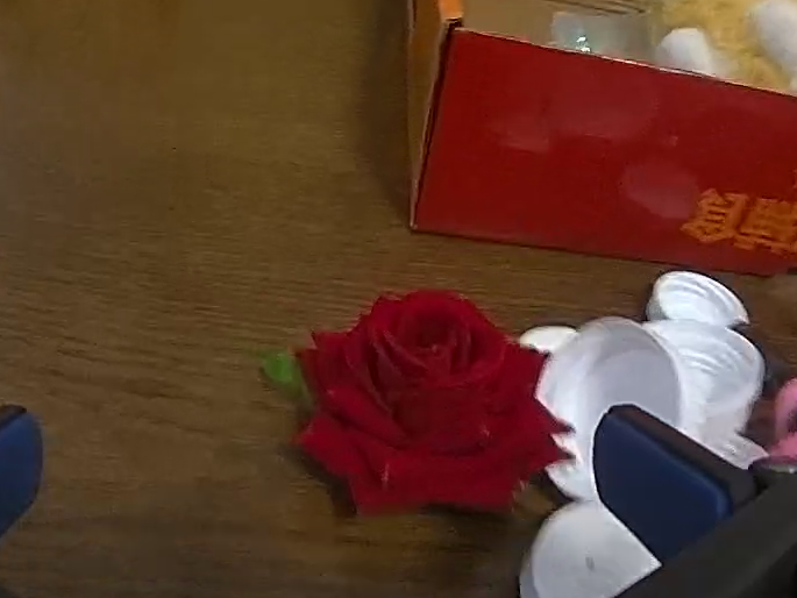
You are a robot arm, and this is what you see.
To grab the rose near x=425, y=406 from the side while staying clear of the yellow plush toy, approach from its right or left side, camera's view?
left

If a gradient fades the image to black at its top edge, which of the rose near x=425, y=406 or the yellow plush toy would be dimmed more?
the yellow plush toy

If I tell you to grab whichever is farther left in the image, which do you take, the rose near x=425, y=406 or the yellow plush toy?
the rose

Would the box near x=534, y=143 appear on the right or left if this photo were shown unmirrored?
right

